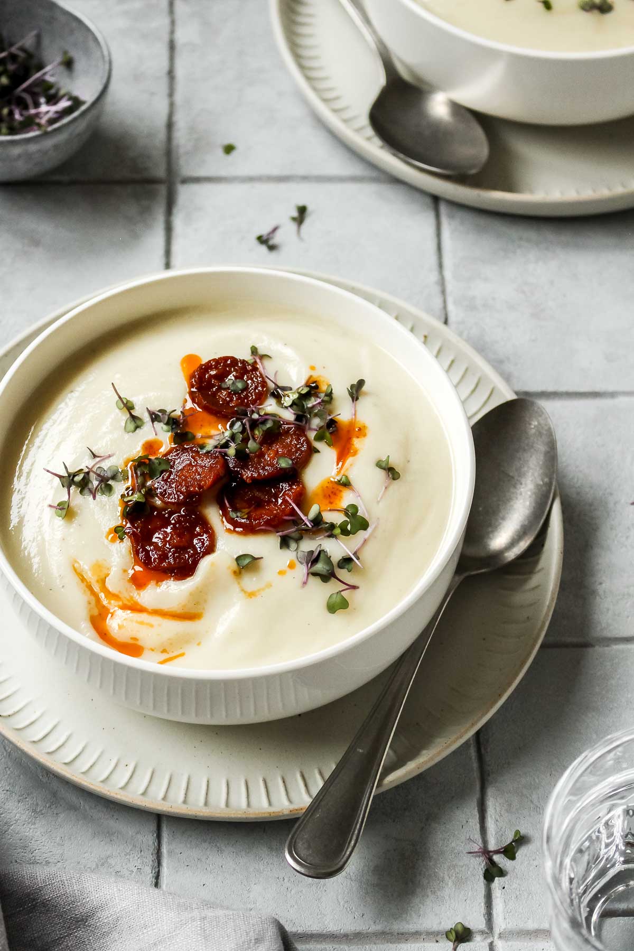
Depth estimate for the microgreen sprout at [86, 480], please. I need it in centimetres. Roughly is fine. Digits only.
53
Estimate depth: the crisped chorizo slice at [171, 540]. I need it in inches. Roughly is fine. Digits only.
20
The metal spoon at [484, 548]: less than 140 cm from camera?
yes
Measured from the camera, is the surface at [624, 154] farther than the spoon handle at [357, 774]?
yes
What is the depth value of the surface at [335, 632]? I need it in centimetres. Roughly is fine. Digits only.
51
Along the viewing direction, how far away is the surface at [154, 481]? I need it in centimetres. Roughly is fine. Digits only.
52
